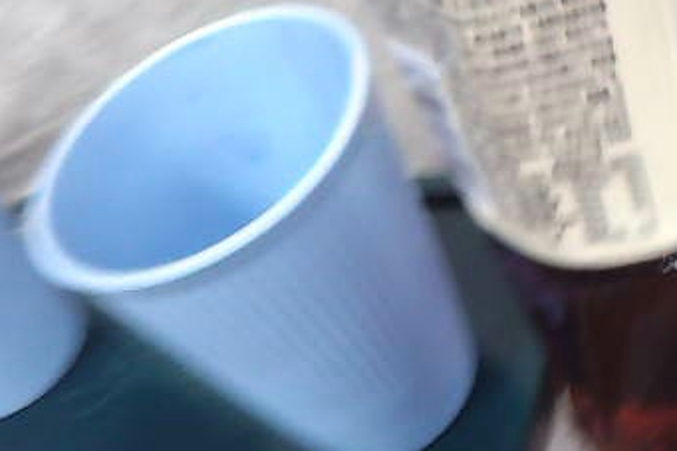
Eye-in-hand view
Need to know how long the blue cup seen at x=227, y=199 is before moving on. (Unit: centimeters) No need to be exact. It comes to about 11 centimeters.
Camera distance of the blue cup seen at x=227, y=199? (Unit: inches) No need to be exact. About 10 inches from the camera.
